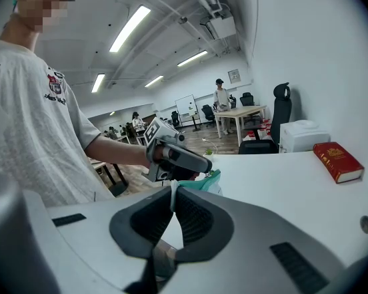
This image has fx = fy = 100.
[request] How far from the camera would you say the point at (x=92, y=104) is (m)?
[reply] roughly 3.227 m
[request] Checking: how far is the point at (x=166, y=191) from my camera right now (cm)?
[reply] roughly 9.7 cm
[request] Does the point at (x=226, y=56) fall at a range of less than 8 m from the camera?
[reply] yes
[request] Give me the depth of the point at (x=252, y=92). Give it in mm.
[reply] roughly 3729 mm
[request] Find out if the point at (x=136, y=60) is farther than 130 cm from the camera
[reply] yes
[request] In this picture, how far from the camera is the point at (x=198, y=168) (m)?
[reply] roughly 0.176 m
